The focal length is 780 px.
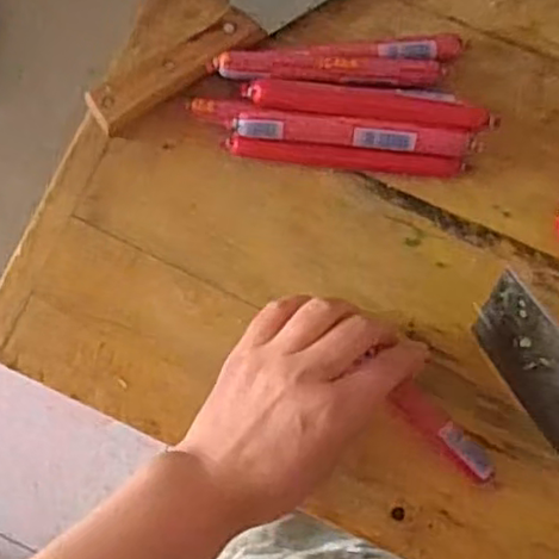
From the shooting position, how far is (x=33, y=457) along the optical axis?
1337mm

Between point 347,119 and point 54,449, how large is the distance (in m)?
1.062

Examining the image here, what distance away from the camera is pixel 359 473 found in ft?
1.449

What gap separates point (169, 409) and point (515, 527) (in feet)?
0.667

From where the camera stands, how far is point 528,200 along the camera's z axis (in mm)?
477

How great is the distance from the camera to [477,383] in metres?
0.451

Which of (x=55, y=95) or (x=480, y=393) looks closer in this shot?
(x=480, y=393)

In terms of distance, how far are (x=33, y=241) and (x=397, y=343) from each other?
22.3cm

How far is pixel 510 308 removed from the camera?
39.8cm

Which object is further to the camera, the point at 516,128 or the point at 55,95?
the point at 55,95

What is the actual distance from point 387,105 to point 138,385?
0.716 feet

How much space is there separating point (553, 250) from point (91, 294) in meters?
0.273

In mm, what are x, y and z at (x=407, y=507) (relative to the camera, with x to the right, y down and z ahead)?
(71, 126, 441)

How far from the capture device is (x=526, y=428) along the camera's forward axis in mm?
446

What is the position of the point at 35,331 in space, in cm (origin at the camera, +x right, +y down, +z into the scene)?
(-14.4, 3.1, 45.6)

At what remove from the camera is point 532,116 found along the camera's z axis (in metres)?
0.489

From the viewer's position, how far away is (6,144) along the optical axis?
21.00 inches

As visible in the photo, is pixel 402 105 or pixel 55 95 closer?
pixel 402 105

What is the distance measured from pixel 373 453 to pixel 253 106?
21.5cm

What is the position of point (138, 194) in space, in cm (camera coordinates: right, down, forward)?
(-8.6, -5.2, 47.4)

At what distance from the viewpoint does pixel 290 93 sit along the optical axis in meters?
0.455
